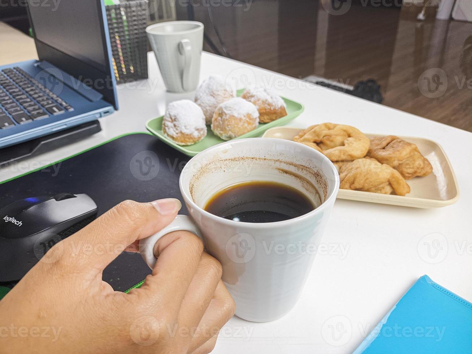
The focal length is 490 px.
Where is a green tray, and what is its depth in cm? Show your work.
Pixel: (213, 138)
Edges: (158, 138), (303, 110)
Apparent size = sqrt((303 - 158)^2 + (138 - 110)^2) = 148 px
Actual size ≈ 17.7 cm
Depth = focal length * actual size / apparent size = 490 * 17.7 / 148 = 58.6 cm
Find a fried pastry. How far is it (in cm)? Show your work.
Pixel: (335, 141)
Edges: (298, 134), (367, 147)
Apparent size = sqrt((367 - 298)^2 + (147 - 134)^2) = 70 px
Actual size ≈ 7.3 cm
Depth = focal length * actual size / apparent size = 490 * 7.3 / 70 = 51.1 cm
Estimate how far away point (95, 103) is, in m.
0.598
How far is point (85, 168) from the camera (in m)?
0.537
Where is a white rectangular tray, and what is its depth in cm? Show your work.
Pixel: (419, 186)
Edges: (262, 136), (458, 190)
Apparent size = sqrt((458 - 262)^2 + (190 - 136)^2) = 203 px
Actual size ≈ 19.5 cm
Depth = focal length * actual size / apparent size = 490 * 19.5 / 203 = 47.1 cm
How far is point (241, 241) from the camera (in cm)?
31.8
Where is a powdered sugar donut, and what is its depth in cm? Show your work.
Pixel: (212, 95)
Edges: (203, 113), (222, 78)
Apparent size = sqrt((222 - 203)^2 + (113 - 78)^2) = 40 px
Actual size ≈ 5.1 cm
Depth = focal length * actual size / apparent size = 490 * 5.1 / 40 = 62.5 cm
